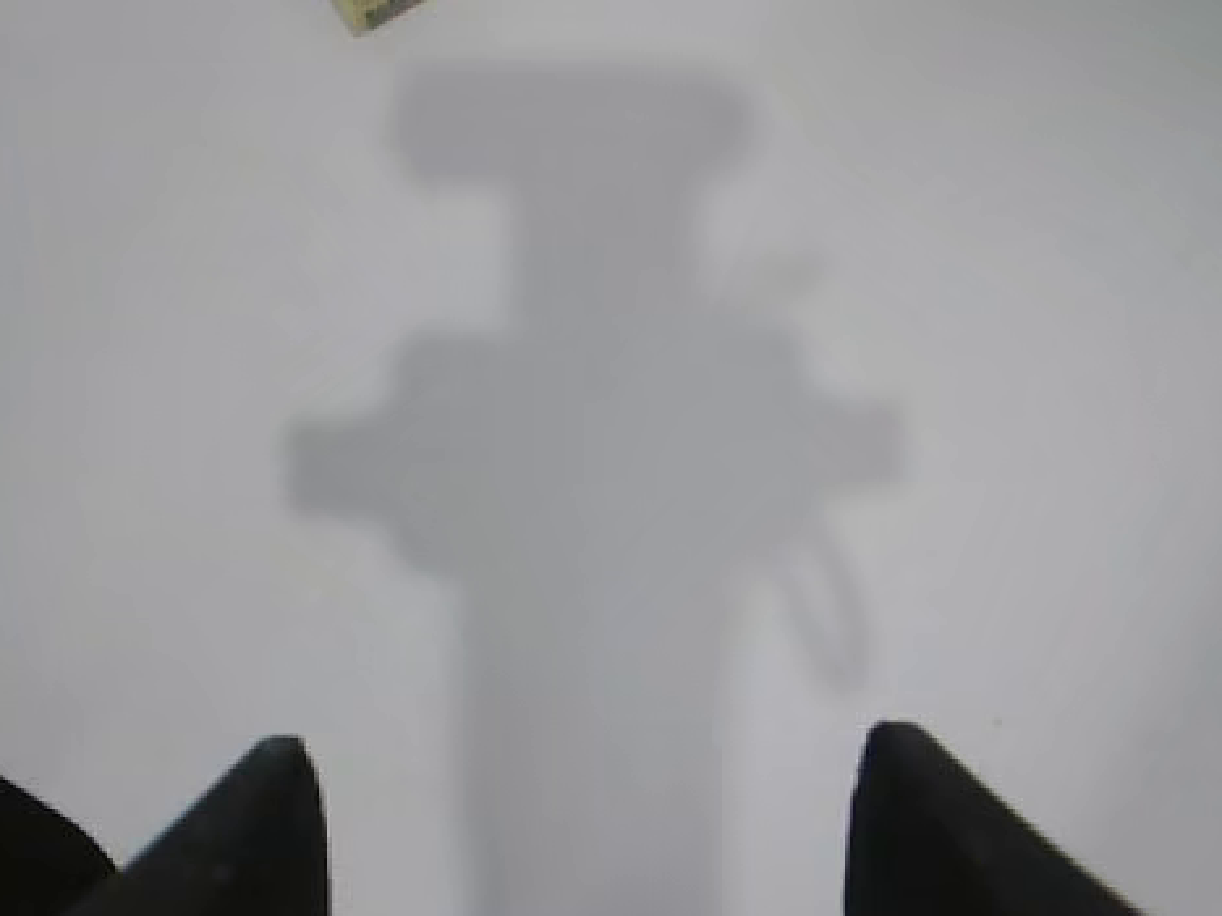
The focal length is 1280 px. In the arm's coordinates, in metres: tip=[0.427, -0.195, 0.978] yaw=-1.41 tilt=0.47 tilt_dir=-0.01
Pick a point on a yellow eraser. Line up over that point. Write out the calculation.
Yellow eraser: pixel (362, 17)
Going straight down, the gripper lands at: (513, 692)
Error right in the picture ≈ -0.035 m
Error up in the picture ≈ 0.163 m
Picture right, in the arm's axes = (cos(yaw), sin(yaw)) = (cos(-1.41), sin(-1.41)) = (0.160, -0.987)
Picture up, in the arm's axes = (-sin(yaw), cos(yaw)) = (0.987, 0.160)
Move = error right * picture right + error up * picture up = -0.035 * (0.160, -0.987) + 0.163 * (0.987, 0.160) = (0.155, 0.061) m
Target = tip + move = (0.427, -0.195) + (0.155, 0.061) = (0.582, -0.134) m
Distance to move = sqrt(0.155^2 + 0.061^2) = 0.167 m
Lined up before the move (within 0.02 m)? 0.167 >= 0.02, so no
